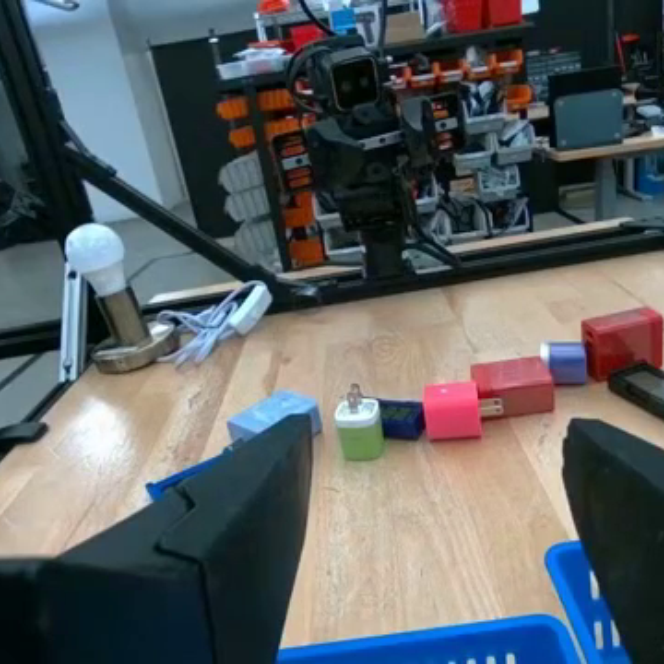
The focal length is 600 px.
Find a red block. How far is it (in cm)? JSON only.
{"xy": [622, 334], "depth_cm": 45.4}
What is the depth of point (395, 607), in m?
0.294
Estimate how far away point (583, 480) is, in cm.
9.6
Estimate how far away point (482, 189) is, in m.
2.332
